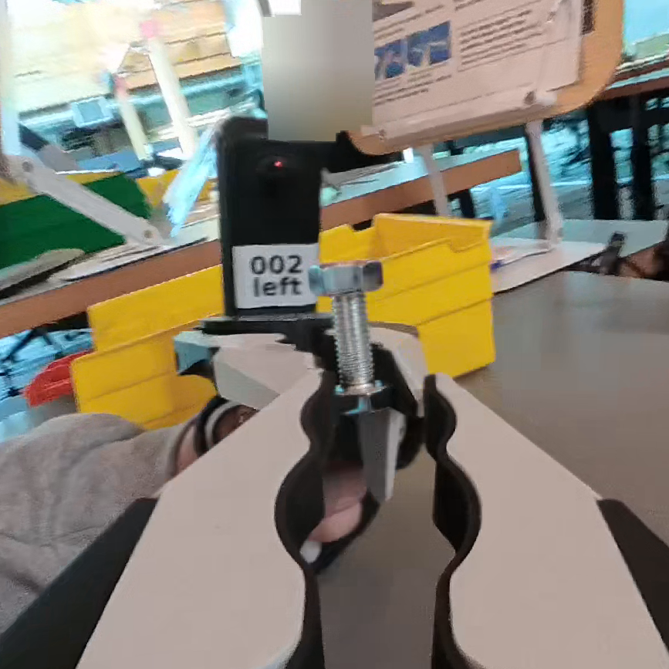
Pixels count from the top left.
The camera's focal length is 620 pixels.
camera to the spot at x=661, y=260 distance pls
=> Roughly 65 cm.
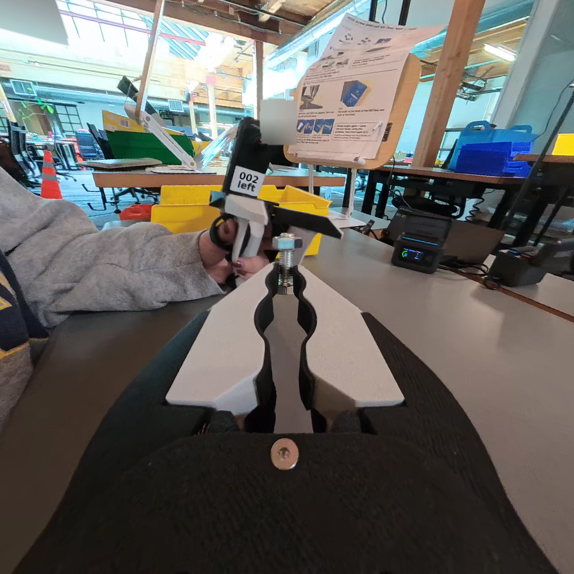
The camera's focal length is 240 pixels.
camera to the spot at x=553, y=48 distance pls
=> Roughly 253 cm.
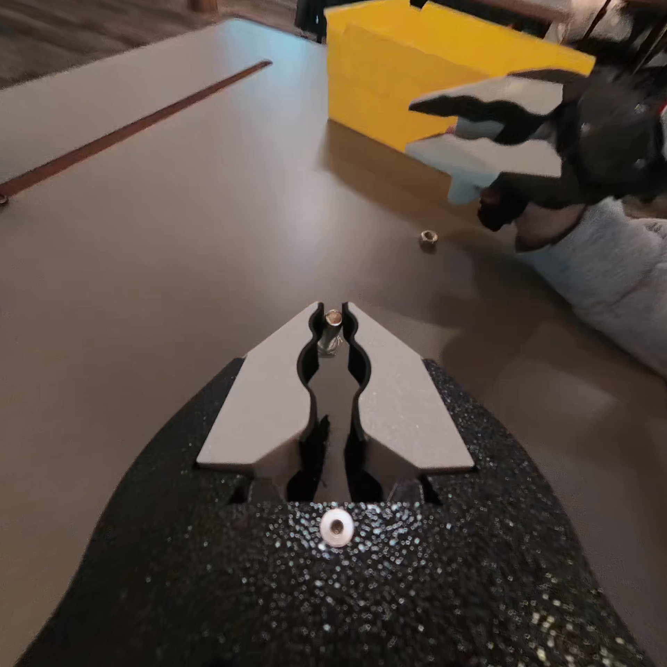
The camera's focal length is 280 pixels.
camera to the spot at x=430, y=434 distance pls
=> Roughly 7 cm.
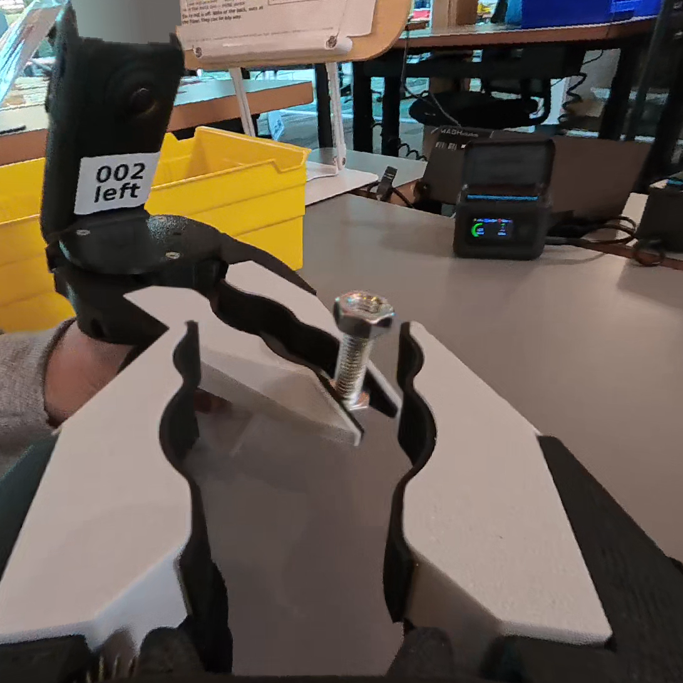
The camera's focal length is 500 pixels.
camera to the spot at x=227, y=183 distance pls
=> Roughly 38 cm.
